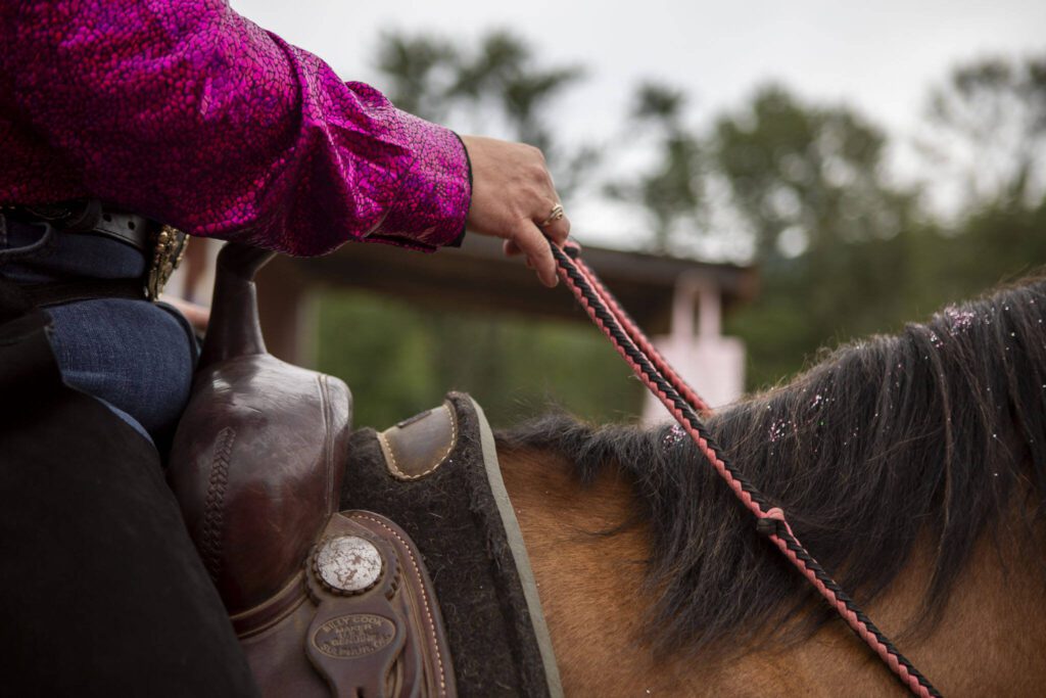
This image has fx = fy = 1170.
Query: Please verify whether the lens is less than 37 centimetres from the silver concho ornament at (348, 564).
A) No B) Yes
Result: A) No
